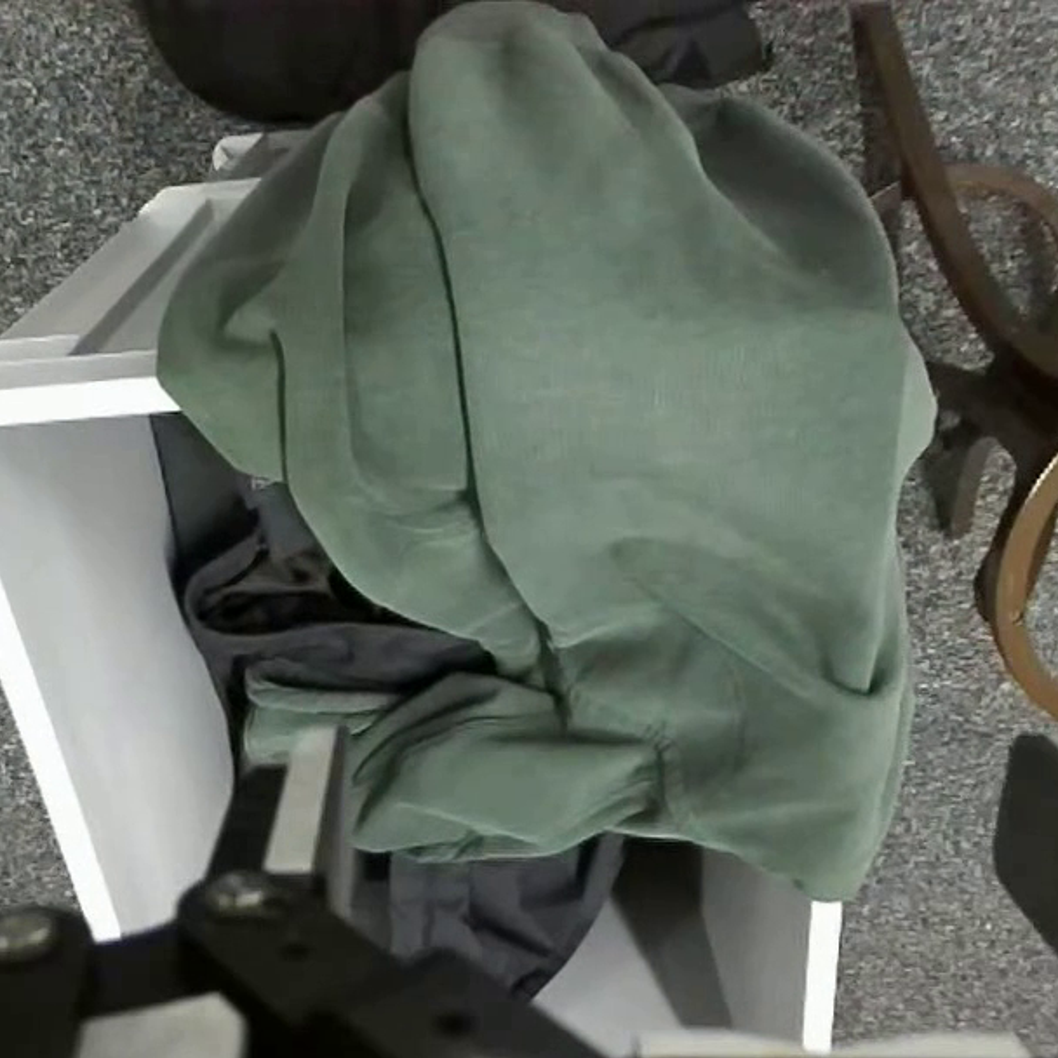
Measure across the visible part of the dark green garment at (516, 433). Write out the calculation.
Actual size ≈ 29.4 cm
Endpoints: (175, 398), (903, 474)
Size in the image = √((903 - 175)² + (474 - 398)²) = 732 px
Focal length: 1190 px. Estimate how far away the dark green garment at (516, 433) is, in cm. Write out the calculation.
Depth = focal length × actual size / size in the image = 1190 × 29.4 / 732 = 47.8 cm
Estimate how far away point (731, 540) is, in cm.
49.4
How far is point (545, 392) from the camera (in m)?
0.443
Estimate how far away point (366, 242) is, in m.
0.468
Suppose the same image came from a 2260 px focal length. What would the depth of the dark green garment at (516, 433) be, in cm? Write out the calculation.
Depth = focal length × actual size / size in the image = 2260 × 29.4 / 732 = 90.8 cm
